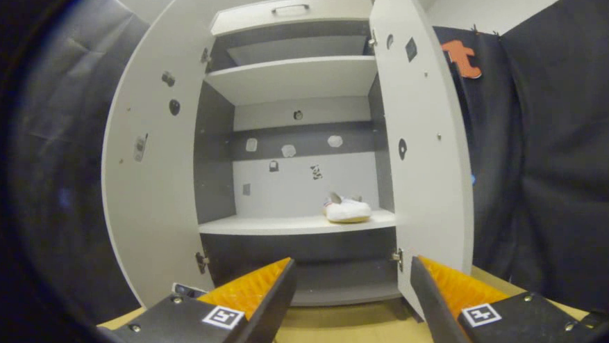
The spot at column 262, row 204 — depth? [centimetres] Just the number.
76.7
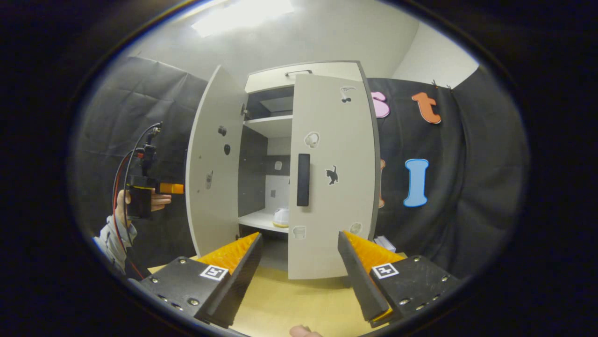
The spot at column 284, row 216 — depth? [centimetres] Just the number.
51.6
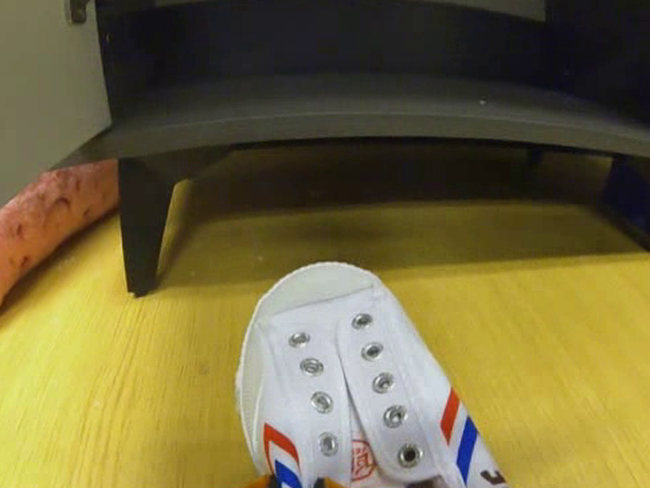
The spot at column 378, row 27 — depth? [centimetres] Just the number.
43.4
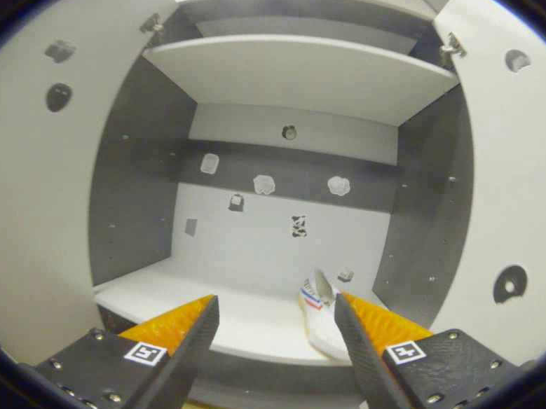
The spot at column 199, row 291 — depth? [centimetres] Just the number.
36.7
